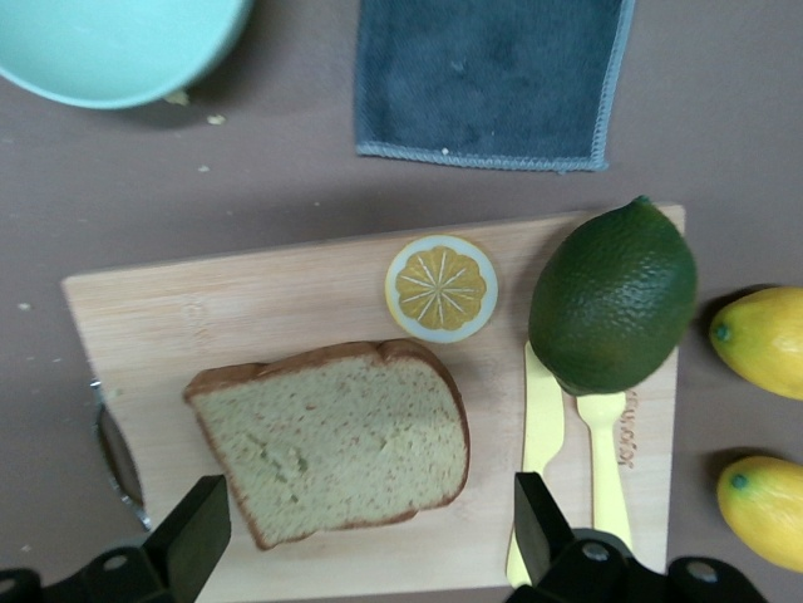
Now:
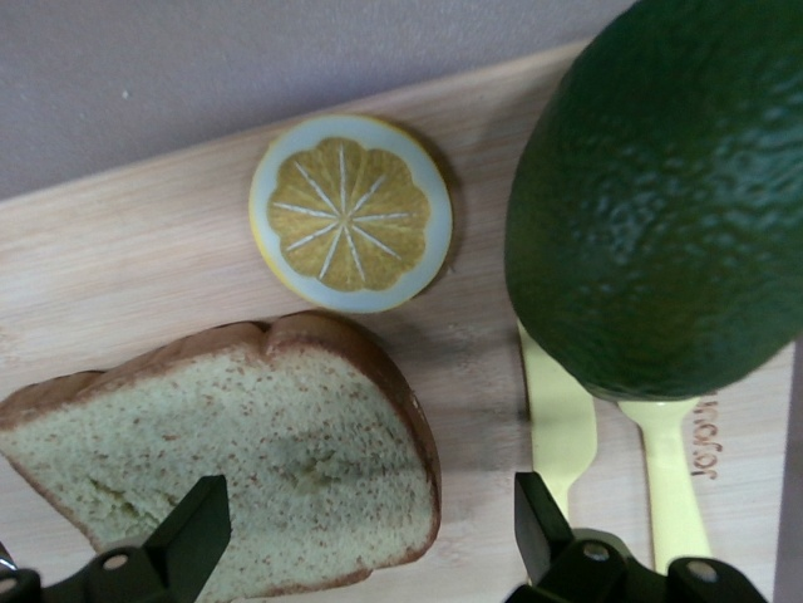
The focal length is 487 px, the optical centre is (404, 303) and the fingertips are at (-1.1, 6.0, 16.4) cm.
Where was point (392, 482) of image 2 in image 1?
[443, 447]
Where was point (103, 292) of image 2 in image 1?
[280, 314]
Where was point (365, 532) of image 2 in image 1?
[419, 482]
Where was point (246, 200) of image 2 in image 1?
[384, 272]
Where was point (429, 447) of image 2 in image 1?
[467, 428]
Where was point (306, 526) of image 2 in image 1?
[382, 476]
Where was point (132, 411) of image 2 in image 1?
[291, 388]
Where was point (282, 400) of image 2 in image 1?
[388, 389]
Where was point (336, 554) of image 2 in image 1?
[396, 498]
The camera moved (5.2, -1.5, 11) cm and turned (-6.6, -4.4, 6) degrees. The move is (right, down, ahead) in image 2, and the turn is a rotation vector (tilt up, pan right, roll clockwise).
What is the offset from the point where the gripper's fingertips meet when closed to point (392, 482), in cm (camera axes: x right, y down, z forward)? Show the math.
Match in image 1: (443, 447)
Lens distortion: small
Without the rotation = (443, 447) rotated by (6.6, 4.4, -6) degrees = (491, 382)
Shift in y = 382 - 482 = -100 px
Pixels from centre = 382 - 303 = 79 px
Depth = (focal length * move down - pixels from centre * move ahead) / shift = (487 * (-1.5) - 79 * 11) / (-100) = (-730.5 - 869) / (-100) = -1599.5 / (-100) = 16.0 cm
Right of the camera = (x - centre x) * depth / focal length = (392 - 404) * 16.0 / 487 = -0.4 cm
Down from the camera = (y - centre y) * depth / focal length = (482 - 303) * 16.0 / 487 = 5.9 cm
Offset = (right, down, depth) - fingertips = (-0.4, 5.9, 16.0) - (-1.1, 6.0, 16.4) = (0.7, -0.1, -0.4) cm
Would the fingertips close on that exact spot? yes
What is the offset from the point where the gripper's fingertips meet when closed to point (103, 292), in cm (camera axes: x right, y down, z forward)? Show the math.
Match in image 1: (280, 314)
Lens distortion: small
Without the rotation = (280, 314) rotated by (6.6, 4.4, -6) degrees = (318, 269)
Shift in x = 318 - 103 = 215 px
Pixels from centre = 318 - 404 = -86 px
Depth = (focal length * move right - pixels from centre * move ahead) / shift = (487 * 5.2 - (-86) * 11) / 215 = (2532.4 - (-946)) / 215 = 3478.4 / 215 = 16.2 cm
Right of the camera = (x - centre x) * depth / focal length = (103 - 404) * 16.2 / 487 = -10.0 cm
Down from the camera = (y - centre y) * depth / focal length = (292 - 303) * 16.2 / 487 = -0.4 cm
Offset = (right, down, depth) - fingertips = (-10.0, -0.4, 16.2) - (-1.1, 6.0, 16.4) = (-8.9, -6.4, -0.2) cm
Would the fingertips close on that exact spot? no
